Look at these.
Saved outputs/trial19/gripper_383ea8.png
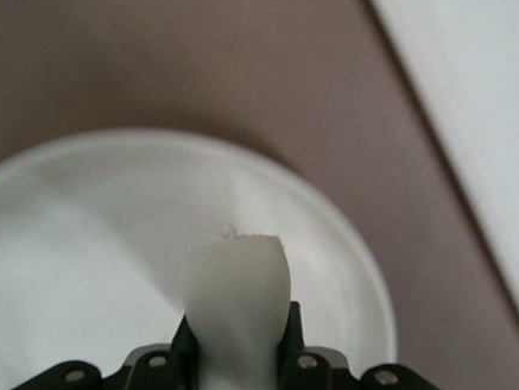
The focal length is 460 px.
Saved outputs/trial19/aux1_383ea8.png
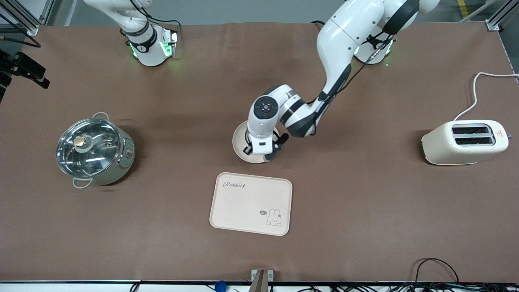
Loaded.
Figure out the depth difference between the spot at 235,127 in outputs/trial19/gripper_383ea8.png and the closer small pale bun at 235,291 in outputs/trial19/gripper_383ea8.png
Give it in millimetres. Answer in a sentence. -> Subtracting the depth of the small pale bun at 235,291 in outputs/trial19/gripper_383ea8.png from that of the spot at 235,127 in outputs/trial19/gripper_383ea8.png gives 51 millimetres.
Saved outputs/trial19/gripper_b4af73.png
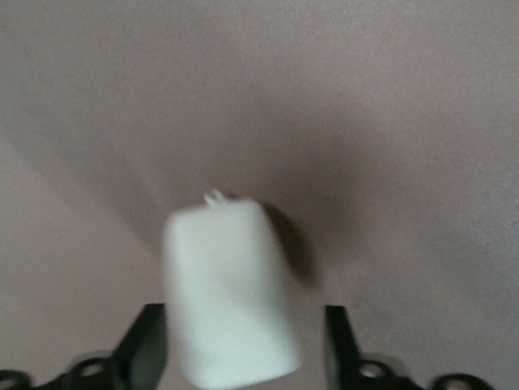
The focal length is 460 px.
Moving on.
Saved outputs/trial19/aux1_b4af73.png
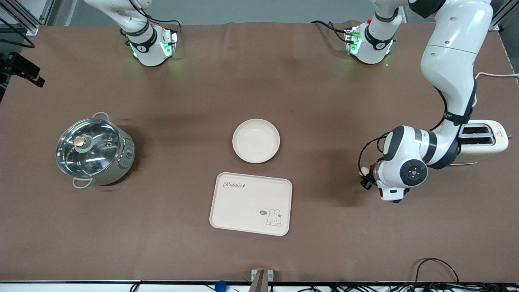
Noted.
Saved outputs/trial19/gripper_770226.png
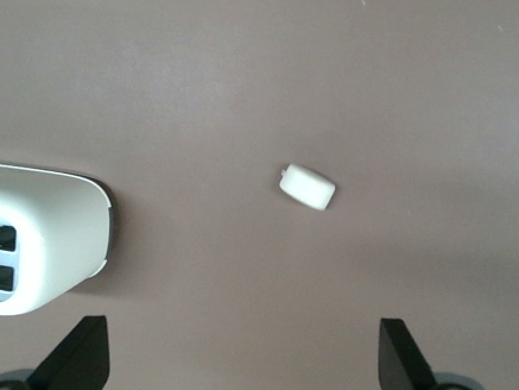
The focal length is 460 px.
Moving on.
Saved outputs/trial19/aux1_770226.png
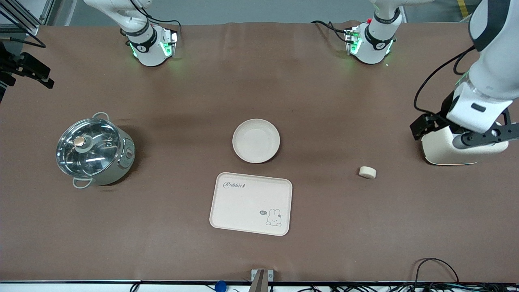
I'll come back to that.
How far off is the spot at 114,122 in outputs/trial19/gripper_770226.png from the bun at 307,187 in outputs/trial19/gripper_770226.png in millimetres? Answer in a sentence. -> The distance separating the bun at 307,187 in outputs/trial19/gripper_770226.png and the spot at 114,122 in outputs/trial19/gripper_770226.png is roughly 262 millimetres.
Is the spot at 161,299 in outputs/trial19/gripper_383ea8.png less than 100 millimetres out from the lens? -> no
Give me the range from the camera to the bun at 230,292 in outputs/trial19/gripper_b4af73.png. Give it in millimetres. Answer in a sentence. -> From where the picture was taken, the bun at 230,292 in outputs/trial19/gripper_b4af73.png is about 156 millimetres away.
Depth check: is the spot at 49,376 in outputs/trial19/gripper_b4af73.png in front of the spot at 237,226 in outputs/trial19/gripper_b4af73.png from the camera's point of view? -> no
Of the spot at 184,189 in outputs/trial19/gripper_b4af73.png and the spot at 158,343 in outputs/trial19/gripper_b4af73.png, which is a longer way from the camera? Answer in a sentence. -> Measured from the camera, the farther of the spot at 184,189 in outputs/trial19/gripper_b4af73.png and the spot at 158,343 in outputs/trial19/gripper_b4af73.png is the spot at 184,189 in outputs/trial19/gripper_b4af73.png.
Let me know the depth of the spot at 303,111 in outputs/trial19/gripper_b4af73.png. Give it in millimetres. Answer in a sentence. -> The spot at 303,111 in outputs/trial19/gripper_b4af73.png is at a depth of 160 millimetres.
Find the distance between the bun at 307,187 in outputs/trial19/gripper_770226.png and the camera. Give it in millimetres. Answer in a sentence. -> The distance between the lens and the bun at 307,187 in outputs/trial19/gripper_770226.png is 551 millimetres.
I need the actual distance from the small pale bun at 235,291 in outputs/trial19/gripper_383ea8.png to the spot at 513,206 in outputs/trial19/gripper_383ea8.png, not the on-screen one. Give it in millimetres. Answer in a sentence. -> The 3D distance between the small pale bun at 235,291 in outputs/trial19/gripper_383ea8.png and the spot at 513,206 in outputs/trial19/gripper_383ea8.png comes to 133 millimetres.
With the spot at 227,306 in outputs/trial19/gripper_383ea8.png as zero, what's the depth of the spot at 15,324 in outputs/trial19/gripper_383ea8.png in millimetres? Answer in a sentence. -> The front-to-back separation from the spot at 227,306 in outputs/trial19/gripper_383ea8.png back to the spot at 15,324 in outputs/trial19/gripper_383ea8.png is 67 millimetres.
